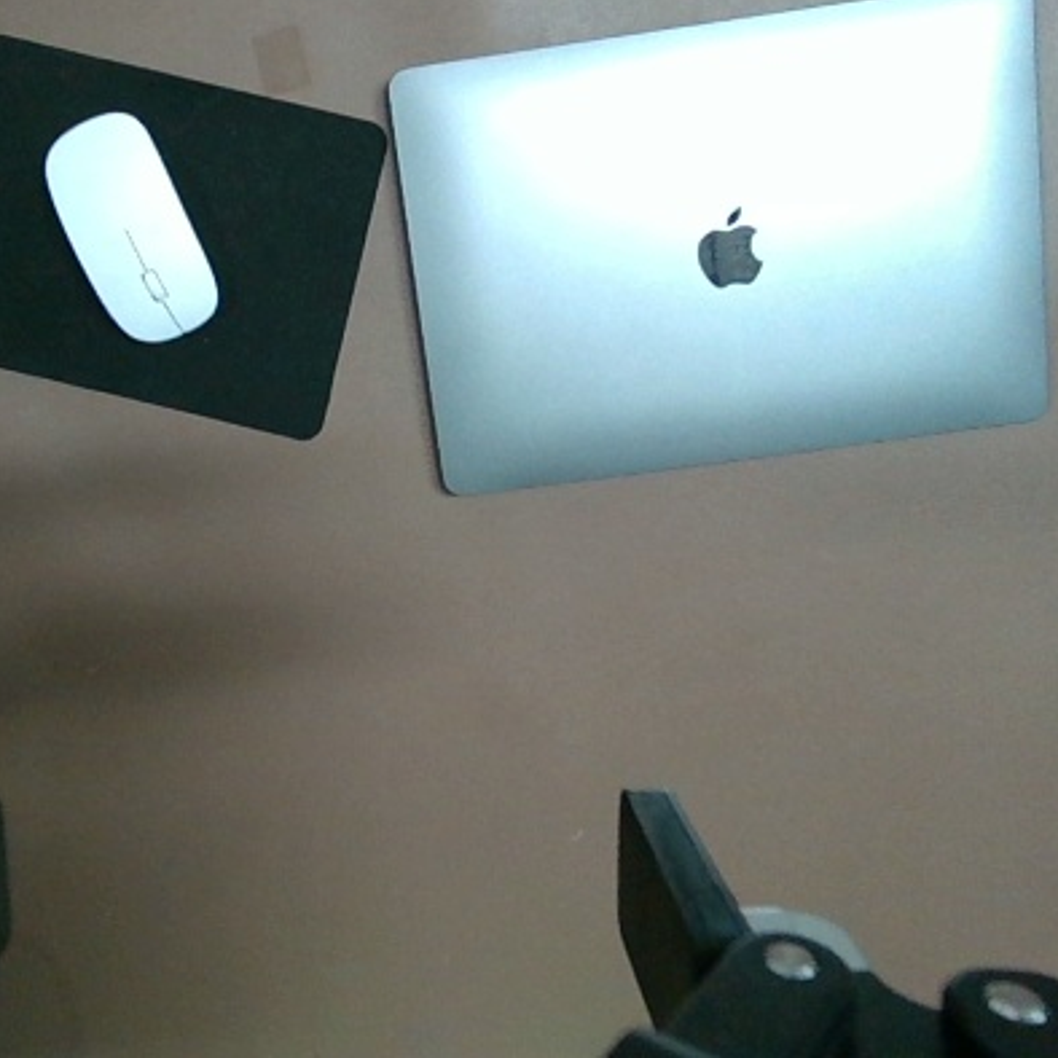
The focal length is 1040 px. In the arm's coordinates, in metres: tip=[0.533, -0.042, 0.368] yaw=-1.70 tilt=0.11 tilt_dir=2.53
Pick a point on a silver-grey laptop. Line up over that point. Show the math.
Silver-grey laptop: pixel (742, 237)
Going straight down, the gripper lands at: (402, 412)
Error right in the picture ≈ 0.164 m
Error up in the picture ≈ 0.085 m
Picture right, in the arm's axes = (cos(yaw), sin(yaw)) = (cos(-1.70), sin(-1.70)) = (-0.129, -0.992)
Picture up, in the arm's axes = (-sin(yaw), cos(yaw)) = (0.992, -0.129)
Move = error right × picture right + error up × picture up = 0.164 × (-0.129, -0.992) + 0.085 × (0.992, -0.129) = (0.063, -0.174) m
Target = tip + move = (0.533, -0.042) + (0.063, -0.174) = (0.596, -0.216) m
Distance to move = √(0.063² + (-0.174)²) = 0.185 m
Already lined up (within 0.02 m)? 0.185 ≥ 0.02, so no
